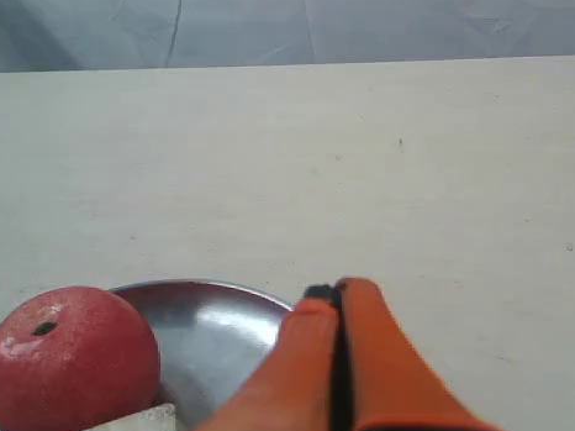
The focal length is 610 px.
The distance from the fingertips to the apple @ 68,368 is 18.8 cm.
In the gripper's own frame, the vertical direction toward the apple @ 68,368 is down.
